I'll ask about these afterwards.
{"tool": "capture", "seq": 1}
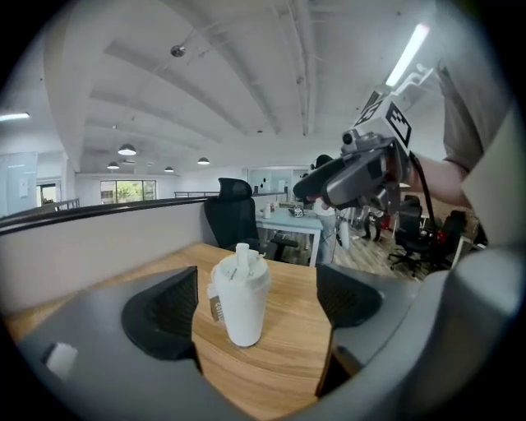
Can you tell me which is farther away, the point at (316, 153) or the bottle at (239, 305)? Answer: The point at (316, 153) is the farther one.
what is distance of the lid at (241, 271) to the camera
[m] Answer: 0.16 m, roughly.
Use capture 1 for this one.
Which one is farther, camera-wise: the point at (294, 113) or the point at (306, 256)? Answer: Probably the point at (294, 113).
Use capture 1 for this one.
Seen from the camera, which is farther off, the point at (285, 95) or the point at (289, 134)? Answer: The point at (289, 134), I'd say.
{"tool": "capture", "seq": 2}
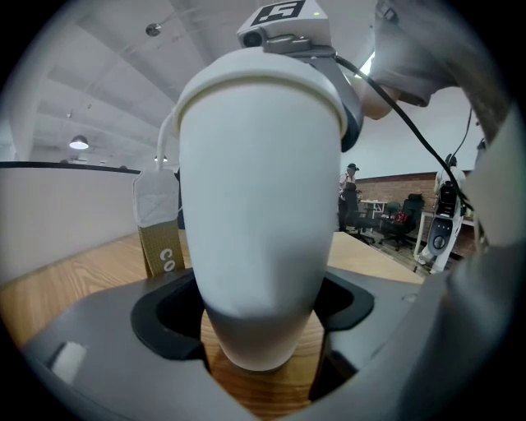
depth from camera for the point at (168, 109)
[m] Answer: Approximately 2.96 m.
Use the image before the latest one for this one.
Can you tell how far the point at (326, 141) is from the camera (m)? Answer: Maybe 4.46 m.
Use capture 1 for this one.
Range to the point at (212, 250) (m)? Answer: Approximately 0.63 m.
